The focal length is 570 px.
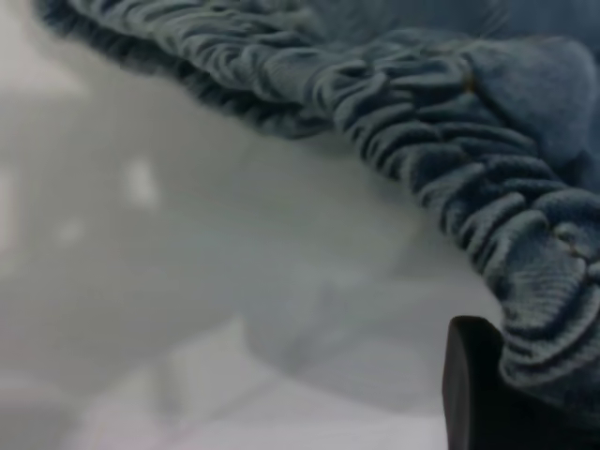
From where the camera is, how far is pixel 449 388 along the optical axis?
0.418 feet

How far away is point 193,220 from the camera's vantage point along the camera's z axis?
0.277 m

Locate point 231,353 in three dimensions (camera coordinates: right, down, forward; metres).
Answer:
(-0.039, 0.063, 0.295)

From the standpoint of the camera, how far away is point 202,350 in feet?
0.948

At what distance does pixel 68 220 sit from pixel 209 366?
0.324 feet

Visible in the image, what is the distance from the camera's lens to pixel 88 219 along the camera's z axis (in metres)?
0.259

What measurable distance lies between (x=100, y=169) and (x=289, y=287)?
0.362 feet

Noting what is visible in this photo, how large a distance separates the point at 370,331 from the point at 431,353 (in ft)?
0.148

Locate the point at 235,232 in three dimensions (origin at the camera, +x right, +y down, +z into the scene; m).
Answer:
(-0.035, 0.000, 0.286)

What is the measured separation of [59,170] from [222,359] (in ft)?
0.394

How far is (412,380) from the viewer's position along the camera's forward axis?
1.125 ft

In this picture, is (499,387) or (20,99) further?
(20,99)

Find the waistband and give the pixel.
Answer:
[451, 159]

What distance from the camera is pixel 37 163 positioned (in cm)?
24.9

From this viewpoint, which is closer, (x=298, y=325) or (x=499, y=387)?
(x=499, y=387)

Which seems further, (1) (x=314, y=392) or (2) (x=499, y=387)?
(1) (x=314, y=392)

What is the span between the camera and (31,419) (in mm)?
262

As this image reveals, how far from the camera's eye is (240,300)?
0.293 metres
